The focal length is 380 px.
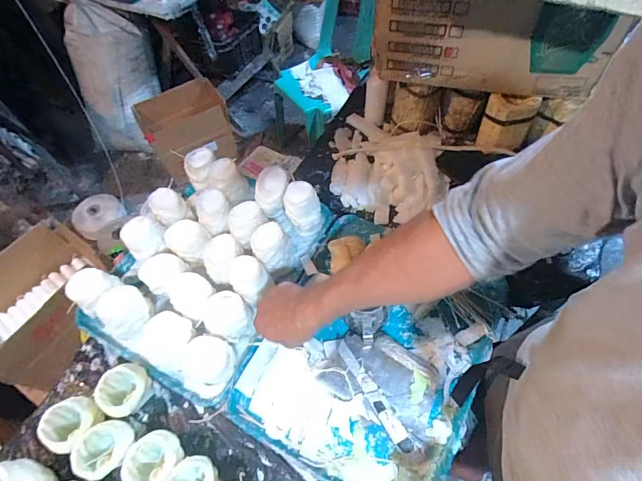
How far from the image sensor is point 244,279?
0.643 meters

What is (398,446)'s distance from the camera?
0.555 m

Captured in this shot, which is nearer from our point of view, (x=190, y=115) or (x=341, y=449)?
(x=341, y=449)

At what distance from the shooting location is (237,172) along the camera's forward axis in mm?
771

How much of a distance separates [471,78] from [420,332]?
46.5cm

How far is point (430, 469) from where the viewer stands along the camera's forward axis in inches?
21.35

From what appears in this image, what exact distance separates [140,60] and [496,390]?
1862mm

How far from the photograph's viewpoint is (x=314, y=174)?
798 millimetres

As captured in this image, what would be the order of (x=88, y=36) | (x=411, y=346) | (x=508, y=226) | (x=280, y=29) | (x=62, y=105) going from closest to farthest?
(x=508, y=226) → (x=411, y=346) → (x=88, y=36) → (x=62, y=105) → (x=280, y=29)

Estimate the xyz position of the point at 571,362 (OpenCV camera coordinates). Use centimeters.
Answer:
(18.6, 9.0, 27.8)

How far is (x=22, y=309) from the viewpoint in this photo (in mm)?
1126

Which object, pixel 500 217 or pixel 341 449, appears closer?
pixel 500 217

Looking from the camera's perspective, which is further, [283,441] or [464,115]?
[464,115]

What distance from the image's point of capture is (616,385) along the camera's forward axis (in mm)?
234

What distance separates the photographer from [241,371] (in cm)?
63.8

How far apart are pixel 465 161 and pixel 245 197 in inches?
17.90

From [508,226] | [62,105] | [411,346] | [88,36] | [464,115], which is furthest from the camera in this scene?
[62,105]

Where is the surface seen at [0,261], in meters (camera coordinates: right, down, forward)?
(-0.957, 0.062, 1.123)

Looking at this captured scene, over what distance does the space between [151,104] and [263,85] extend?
714 mm

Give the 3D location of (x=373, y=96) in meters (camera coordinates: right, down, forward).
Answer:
(0.118, -0.326, 0.850)

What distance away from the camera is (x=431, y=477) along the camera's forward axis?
1.759 feet

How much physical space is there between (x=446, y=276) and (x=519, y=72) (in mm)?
455

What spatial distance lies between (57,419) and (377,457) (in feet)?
1.645
